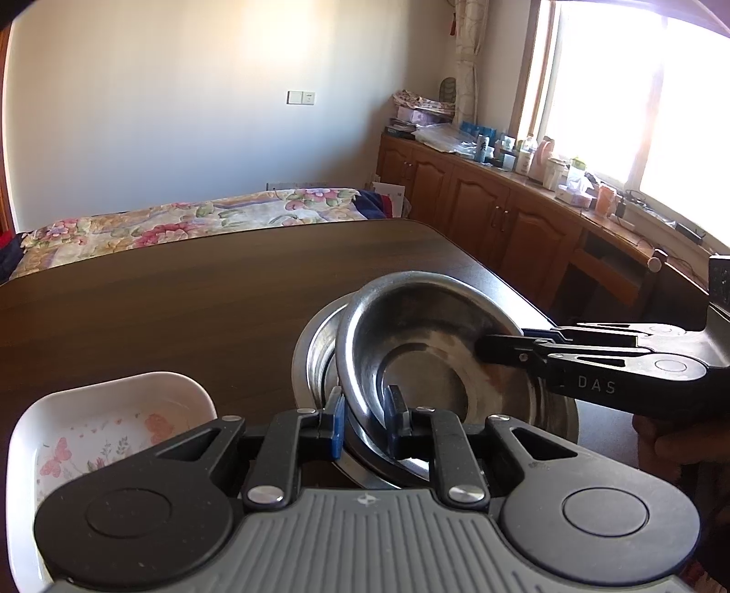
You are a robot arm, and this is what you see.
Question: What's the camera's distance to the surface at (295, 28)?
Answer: The camera is 1.454 m from the surface at (295, 28).

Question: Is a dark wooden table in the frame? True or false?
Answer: true

